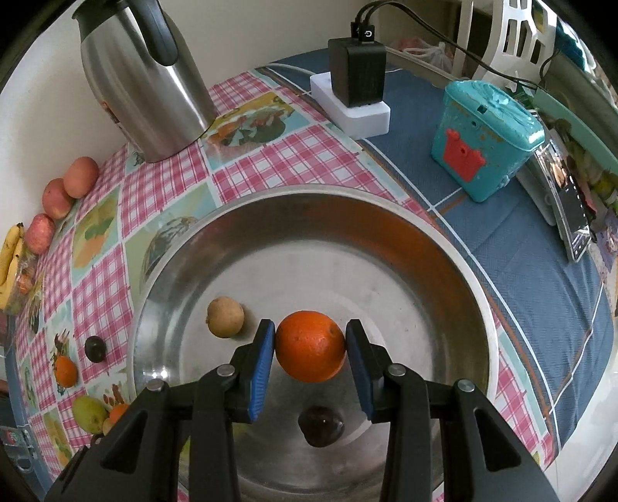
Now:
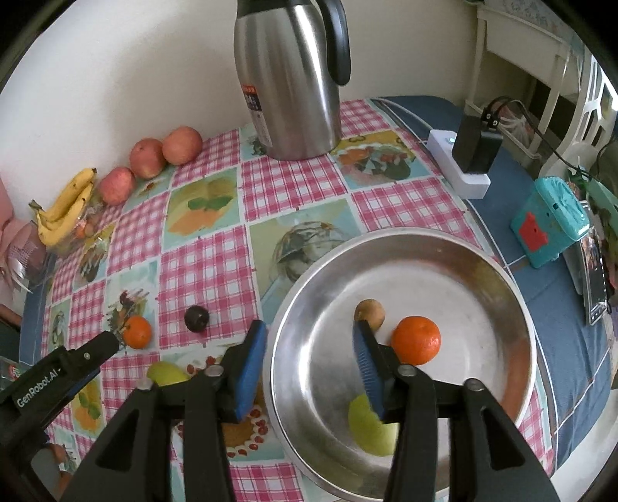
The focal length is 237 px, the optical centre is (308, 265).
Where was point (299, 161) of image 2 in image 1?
[171, 158]
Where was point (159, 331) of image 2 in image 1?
[80, 367]
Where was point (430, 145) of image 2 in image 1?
[314, 92]
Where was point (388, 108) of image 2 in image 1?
[272, 71]
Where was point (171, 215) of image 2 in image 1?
[75, 250]
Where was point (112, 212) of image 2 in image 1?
[42, 260]
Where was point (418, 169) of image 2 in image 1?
[295, 122]
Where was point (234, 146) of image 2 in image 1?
[122, 161]
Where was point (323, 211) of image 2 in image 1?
[184, 204]
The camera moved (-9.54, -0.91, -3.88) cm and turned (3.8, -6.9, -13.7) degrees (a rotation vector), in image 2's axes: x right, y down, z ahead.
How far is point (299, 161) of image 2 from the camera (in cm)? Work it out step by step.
Same point in image 1: (171, 158)
Lens distortion: too large to triangulate
Depth by eye ~ 30.7 cm
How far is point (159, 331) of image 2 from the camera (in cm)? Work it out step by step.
Same point in image 1: (80, 367)
Lens distortion: too large to triangulate
Depth by eye ~ 21.9 cm
